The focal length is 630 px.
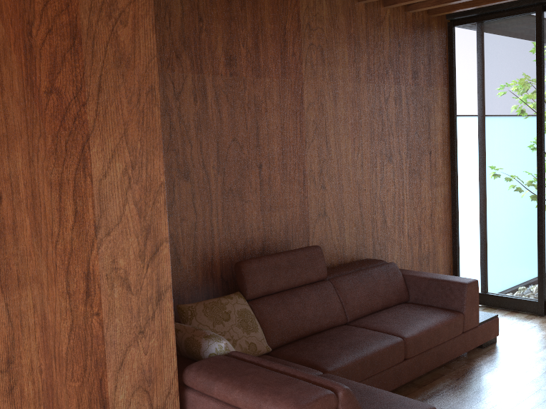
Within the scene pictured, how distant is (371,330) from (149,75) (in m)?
1.99

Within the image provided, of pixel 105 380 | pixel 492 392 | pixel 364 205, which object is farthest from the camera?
pixel 364 205

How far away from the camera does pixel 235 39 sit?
353cm

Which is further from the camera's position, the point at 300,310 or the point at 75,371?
the point at 300,310

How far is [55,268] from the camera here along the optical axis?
79.3 inches

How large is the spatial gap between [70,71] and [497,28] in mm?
3654

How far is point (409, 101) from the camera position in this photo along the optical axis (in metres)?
4.67

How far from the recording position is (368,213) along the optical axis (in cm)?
439

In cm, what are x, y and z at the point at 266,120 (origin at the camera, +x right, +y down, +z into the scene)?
(-4, -49, 371)

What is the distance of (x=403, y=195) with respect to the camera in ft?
15.3

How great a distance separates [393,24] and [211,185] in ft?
6.50

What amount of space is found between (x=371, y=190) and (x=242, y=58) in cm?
140

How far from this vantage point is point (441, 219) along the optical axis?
16.5 ft

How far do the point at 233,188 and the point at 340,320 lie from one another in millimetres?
978

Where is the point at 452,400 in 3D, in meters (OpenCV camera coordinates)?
(0.94, 1.02, 3.27)

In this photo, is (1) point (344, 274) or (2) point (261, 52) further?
(1) point (344, 274)

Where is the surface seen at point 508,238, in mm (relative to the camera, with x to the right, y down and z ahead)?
(1812, 264, 4795)

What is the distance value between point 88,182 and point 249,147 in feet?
5.39

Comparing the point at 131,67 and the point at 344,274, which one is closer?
the point at 131,67

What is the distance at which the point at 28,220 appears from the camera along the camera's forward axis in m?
1.95

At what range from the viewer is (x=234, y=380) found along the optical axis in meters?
2.23

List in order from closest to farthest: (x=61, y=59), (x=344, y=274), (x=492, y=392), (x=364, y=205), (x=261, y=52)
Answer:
(x=61, y=59), (x=492, y=392), (x=261, y=52), (x=344, y=274), (x=364, y=205)

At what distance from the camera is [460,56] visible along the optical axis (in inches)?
194
